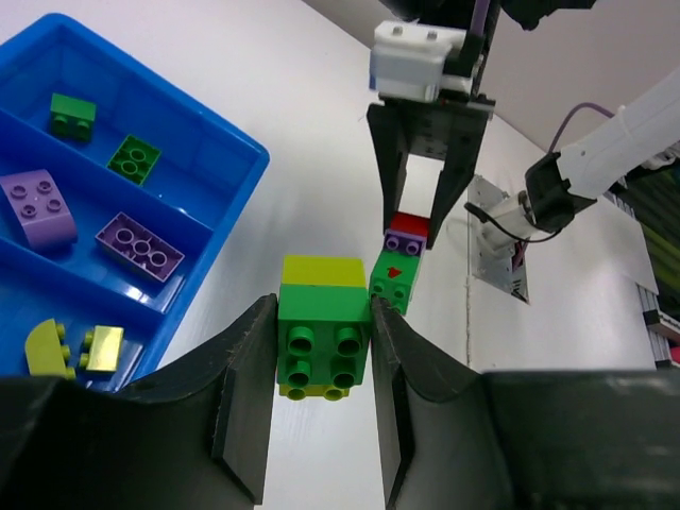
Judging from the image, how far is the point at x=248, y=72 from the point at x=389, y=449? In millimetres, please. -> Somewhere around 524 mm.
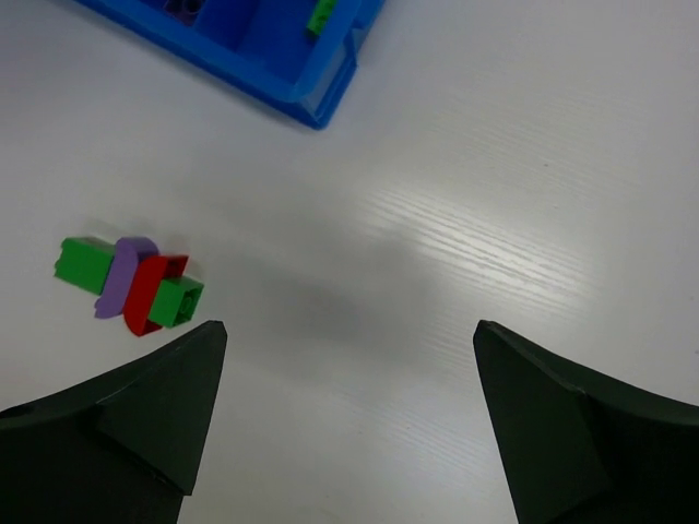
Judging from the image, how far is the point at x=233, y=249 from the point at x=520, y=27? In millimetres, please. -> Somewhere around 261 mm.
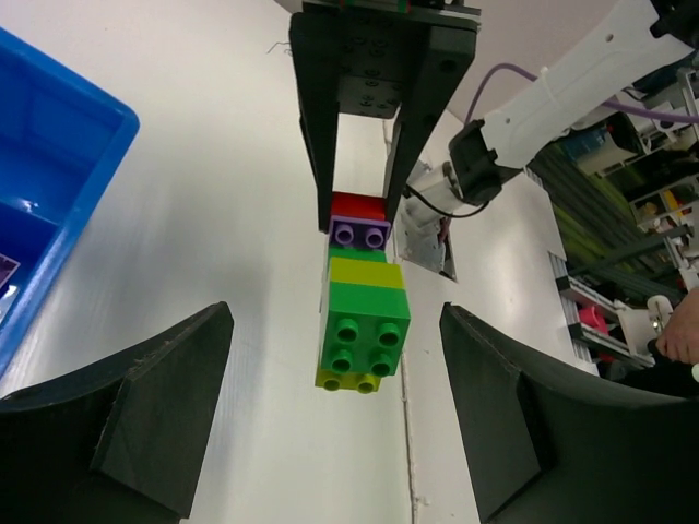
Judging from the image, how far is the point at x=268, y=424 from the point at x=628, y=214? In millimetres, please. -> Somewhere around 6093 mm.
